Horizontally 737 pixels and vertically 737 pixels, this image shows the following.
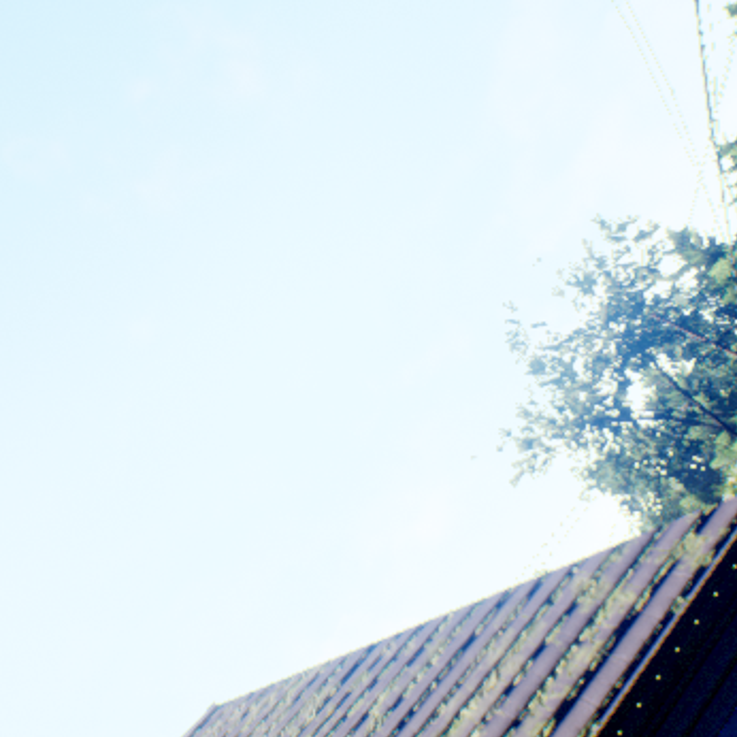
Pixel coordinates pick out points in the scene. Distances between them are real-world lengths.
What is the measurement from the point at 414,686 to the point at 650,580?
9.04 ft

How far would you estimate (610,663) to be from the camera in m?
5.83

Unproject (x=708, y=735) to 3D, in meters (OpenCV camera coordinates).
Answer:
(2.44, 2.66, 5.50)

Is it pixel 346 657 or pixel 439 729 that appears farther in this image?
pixel 346 657

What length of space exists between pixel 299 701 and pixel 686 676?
510 centimetres

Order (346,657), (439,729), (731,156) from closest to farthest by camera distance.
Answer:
(439,729) < (346,657) < (731,156)

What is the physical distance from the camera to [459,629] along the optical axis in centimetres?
779

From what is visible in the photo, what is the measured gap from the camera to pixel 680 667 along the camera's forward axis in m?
5.39

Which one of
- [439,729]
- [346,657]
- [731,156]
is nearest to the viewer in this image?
[439,729]

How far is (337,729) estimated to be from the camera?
25.9ft

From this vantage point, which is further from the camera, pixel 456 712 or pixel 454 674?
pixel 454 674

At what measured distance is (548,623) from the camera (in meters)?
6.79

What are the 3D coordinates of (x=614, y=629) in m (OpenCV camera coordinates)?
(2.00, 2.14, 6.11)

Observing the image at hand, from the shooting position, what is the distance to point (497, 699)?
6.43 meters

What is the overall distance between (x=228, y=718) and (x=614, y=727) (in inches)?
259

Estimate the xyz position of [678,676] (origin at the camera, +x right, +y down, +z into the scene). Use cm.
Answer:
(220, 220, 538)

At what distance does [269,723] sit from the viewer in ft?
30.1

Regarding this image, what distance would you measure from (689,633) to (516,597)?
223 cm

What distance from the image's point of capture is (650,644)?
570cm

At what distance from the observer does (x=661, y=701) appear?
5.32 m

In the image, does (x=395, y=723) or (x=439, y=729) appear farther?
(x=395, y=723)

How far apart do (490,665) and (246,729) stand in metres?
4.37

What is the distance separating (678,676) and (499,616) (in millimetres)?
2268
